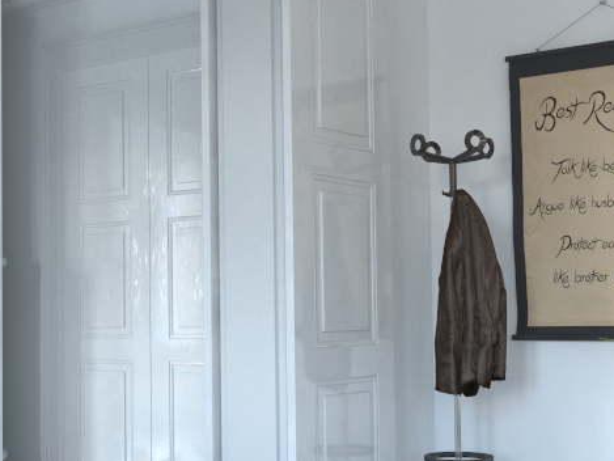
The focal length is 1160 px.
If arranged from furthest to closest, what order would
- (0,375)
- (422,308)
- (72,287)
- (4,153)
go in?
(4,153)
(72,287)
(422,308)
(0,375)

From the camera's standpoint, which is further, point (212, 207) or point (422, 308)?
point (422, 308)

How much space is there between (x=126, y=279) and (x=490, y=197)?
2082 millimetres

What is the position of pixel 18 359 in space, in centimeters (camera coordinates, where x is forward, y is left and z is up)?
(645, 162, -73)

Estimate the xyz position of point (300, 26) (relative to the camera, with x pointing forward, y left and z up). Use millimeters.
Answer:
(4033, 24, 702)

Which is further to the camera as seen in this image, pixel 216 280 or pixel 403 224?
pixel 403 224

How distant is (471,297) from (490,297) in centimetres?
7

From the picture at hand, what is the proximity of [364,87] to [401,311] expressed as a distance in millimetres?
929

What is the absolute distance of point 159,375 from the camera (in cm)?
579

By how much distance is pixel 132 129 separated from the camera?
19.6 feet

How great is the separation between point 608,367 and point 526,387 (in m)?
0.34

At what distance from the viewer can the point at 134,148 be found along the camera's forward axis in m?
5.95

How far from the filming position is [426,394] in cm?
482

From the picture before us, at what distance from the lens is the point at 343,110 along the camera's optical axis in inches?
167

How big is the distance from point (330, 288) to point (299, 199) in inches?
14.0

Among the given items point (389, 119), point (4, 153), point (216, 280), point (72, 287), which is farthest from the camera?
point (4, 153)

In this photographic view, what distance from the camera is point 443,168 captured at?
491 centimetres

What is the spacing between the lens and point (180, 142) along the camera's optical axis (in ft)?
19.0

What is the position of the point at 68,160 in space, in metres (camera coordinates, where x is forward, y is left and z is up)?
(6.22, 1.29, 0.38)

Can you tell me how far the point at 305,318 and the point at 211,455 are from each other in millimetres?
605

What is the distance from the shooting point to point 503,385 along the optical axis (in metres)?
4.71

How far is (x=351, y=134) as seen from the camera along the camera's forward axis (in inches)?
169

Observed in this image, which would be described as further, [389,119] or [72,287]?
[72,287]
